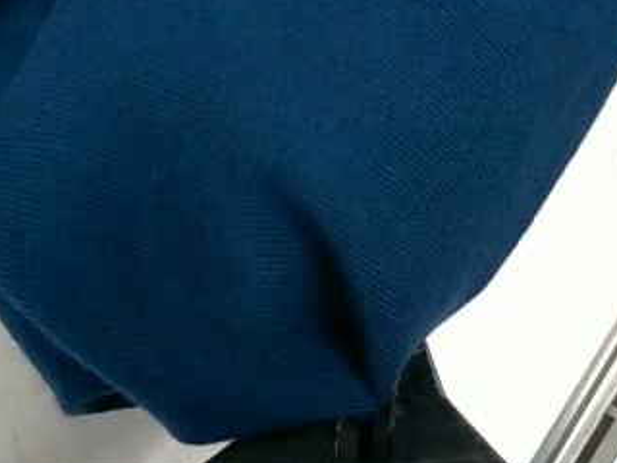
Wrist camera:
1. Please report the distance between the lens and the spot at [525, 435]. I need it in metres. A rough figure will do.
I'd estimate 0.24 m.
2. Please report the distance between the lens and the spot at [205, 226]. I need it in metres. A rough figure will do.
I'd estimate 0.10 m.
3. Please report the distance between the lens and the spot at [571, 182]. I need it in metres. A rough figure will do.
I'd estimate 0.22 m.
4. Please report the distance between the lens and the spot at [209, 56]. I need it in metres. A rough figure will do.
I'd estimate 0.10 m.
